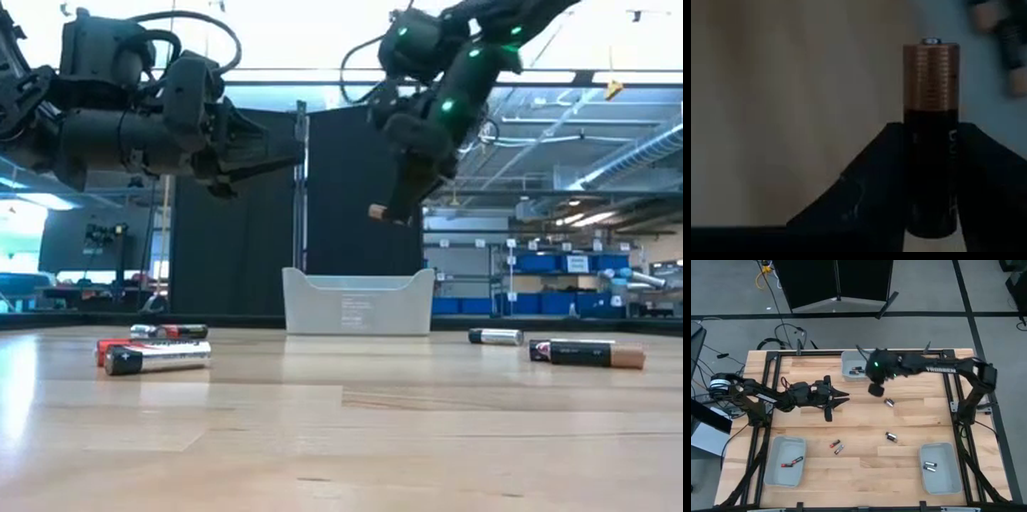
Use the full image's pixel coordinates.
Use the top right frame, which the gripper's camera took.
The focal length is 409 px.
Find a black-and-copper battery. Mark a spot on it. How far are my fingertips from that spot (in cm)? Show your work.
Where the fingertips would meet: at (927, 141), depth ≈ 10.9 cm
Black-and-copper battery: at (931, 132), depth ≈ 9.6 cm
Forward = object depth − fingertip depth = 9.6 − 10.9 = -1.3 cm
Right of the fingertips ≈ -0.1 cm
Down from the fingertips ≈ -0.4 cm
Total distance = √(forward² + right² + down²) = √((-1.3)² + (-0.1)² + (-0.4)²) = 1.4 cm
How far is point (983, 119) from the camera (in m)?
0.247
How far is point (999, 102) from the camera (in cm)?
25.0
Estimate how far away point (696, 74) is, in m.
0.235
